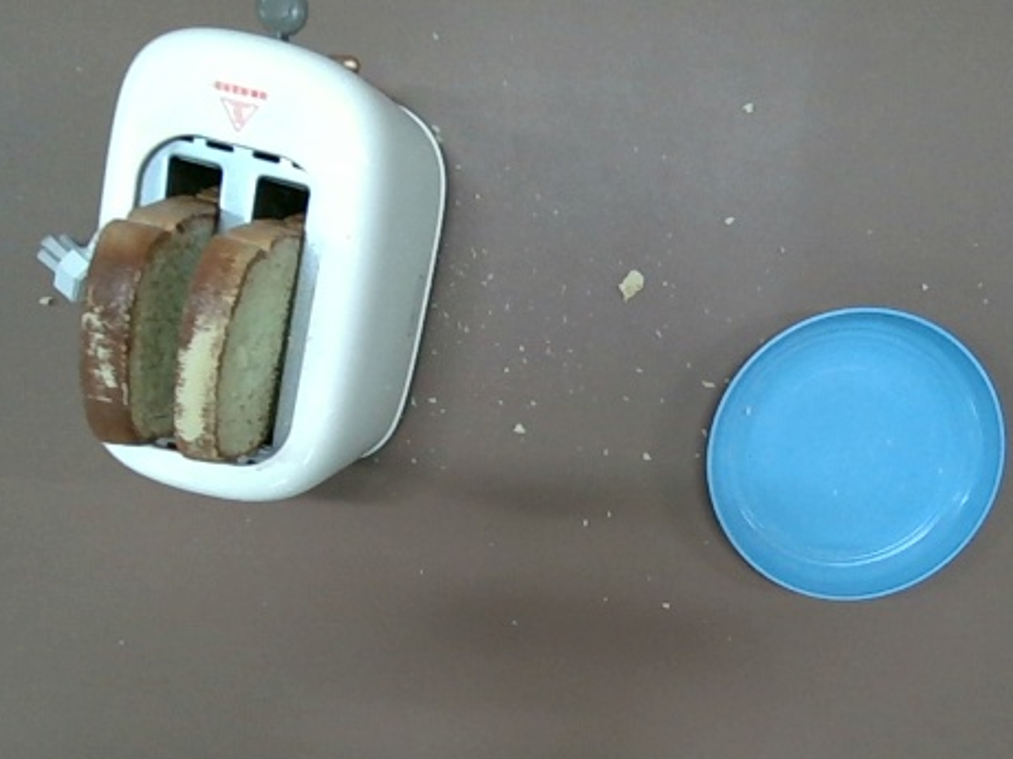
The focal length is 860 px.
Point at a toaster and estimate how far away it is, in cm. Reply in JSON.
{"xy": [360, 256], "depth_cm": 40.7}
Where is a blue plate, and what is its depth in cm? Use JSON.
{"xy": [855, 454], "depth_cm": 58.4}
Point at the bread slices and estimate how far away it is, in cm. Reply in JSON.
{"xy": [190, 333], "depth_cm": 34.1}
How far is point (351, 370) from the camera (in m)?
0.427
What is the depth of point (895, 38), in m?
0.527
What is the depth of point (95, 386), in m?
0.351
